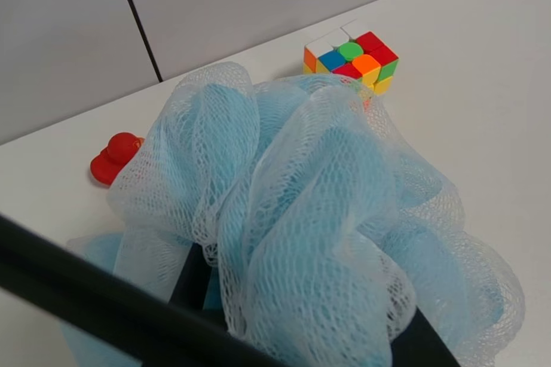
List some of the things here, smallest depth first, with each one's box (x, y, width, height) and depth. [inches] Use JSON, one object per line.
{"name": "colorful puzzle cube", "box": [304, 20, 95, 75], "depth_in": 12.5}
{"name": "red rubber duck", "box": [90, 132, 54, 54], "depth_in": 13.2}

